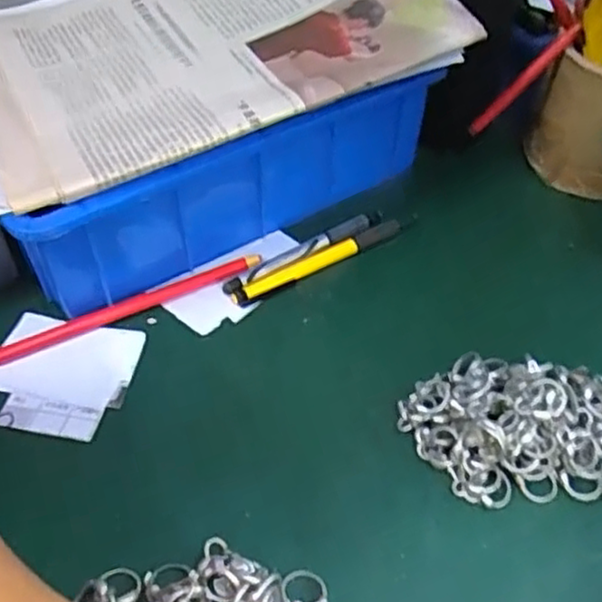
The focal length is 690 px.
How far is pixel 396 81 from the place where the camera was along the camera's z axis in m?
0.412

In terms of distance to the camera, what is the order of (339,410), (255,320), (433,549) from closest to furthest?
(433,549) < (339,410) < (255,320)

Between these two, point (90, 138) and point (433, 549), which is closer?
point (433, 549)

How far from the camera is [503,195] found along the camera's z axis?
492 millimetres

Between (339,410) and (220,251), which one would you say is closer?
(339,410)

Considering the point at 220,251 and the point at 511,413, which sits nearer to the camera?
the point at 511,413

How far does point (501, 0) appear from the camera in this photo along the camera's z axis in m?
0.449

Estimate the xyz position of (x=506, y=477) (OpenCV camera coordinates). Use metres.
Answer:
(0.101, 0.087, 0.339)

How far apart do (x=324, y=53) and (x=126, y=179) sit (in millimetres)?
141

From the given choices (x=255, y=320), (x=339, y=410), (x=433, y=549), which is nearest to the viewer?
(x=433, y=549)

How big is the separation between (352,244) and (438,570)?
0.694 feet

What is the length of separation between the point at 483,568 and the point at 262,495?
111mm

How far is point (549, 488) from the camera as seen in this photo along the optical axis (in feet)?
1.111

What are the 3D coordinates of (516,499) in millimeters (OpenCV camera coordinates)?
(105, 97, 336)

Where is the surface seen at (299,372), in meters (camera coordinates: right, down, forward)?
(-0.001, 0.041, 0.393)

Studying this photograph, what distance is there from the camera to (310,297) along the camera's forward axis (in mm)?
431

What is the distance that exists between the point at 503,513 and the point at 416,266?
17.2 cm

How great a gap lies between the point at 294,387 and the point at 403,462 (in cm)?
7.3

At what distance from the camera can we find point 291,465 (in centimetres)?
35.6

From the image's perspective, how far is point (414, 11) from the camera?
0.418m

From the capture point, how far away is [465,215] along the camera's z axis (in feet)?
1.578

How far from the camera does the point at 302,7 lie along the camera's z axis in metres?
0.432

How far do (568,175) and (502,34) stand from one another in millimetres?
105
